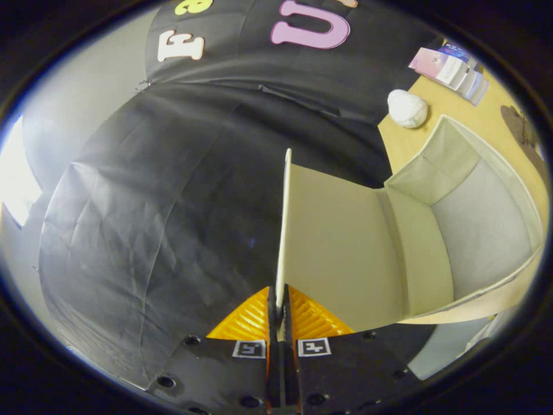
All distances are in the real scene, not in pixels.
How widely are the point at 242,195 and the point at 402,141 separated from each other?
1.802 ft

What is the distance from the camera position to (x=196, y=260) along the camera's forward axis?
1.453 feet

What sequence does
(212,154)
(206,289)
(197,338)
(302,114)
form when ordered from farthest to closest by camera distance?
(302,114) → (212,154) → (206,289) → (197,338)

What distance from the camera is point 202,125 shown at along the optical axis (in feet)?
1.882

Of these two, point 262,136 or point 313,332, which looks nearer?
point 313,332

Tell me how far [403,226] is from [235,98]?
2.613ft

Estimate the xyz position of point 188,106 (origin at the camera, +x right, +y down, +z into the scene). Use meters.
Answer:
(-0.354, -0.472, 0.599)

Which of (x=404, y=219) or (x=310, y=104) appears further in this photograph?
(x=310, y=104)

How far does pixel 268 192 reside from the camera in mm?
544

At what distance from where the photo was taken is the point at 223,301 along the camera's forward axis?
426 mm

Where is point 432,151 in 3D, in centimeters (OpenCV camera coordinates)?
(24.7, -10.5, 21.0)

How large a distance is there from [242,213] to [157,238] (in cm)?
25.6

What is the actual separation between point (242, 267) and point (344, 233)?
33.5 centimetres

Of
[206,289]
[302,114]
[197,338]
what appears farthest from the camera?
[302,114]

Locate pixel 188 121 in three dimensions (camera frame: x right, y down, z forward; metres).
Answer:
(-0.321, -0.363, 0.568)

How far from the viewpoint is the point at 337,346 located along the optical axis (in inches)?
2.07

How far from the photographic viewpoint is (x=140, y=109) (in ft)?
1.784

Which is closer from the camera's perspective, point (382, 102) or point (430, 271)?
point (430, 271)

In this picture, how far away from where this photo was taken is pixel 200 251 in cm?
45.1

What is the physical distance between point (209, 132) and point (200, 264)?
0.480 m

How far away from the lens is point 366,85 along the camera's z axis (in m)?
0.565

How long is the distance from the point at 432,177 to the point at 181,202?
589 millimetres

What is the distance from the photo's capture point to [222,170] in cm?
53.3
